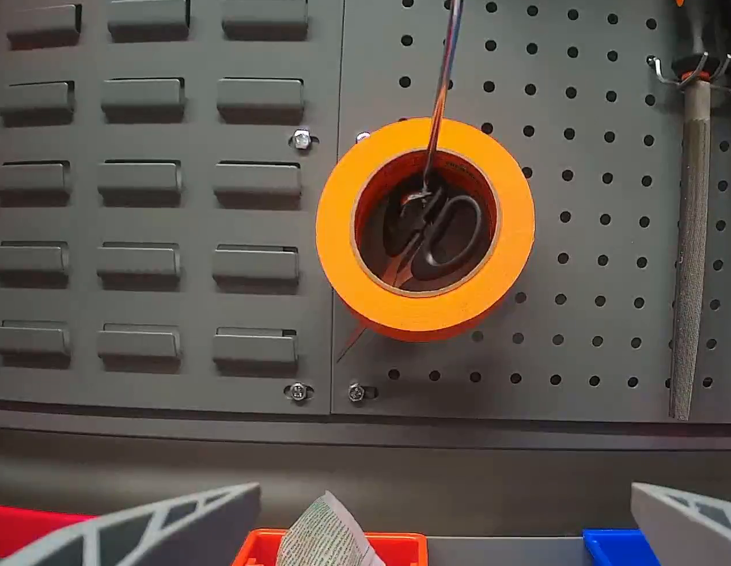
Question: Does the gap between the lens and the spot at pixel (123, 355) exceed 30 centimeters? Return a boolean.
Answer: true

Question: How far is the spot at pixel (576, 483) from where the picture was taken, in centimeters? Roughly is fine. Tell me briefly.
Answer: Relative to the camera, the spot at pixel (576, 483) sits at a depth of 43 centimeters.

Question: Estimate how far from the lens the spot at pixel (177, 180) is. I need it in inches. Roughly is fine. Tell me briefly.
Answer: Along the camera's viewing axis, the spot at pixel (177, 180) is 14 inches out.

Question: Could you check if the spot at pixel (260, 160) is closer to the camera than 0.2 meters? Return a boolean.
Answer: false

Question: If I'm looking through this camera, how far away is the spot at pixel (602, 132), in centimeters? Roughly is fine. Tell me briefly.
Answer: In this image, the depth of the spot at pixel (602, 132) is roughly 33 centimeters.

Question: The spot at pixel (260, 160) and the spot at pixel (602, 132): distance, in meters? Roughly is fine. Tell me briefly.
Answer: Going straight from the spot at pixel (260, 160) to the spot at pixel (602, 132) covers 0.21 meters.

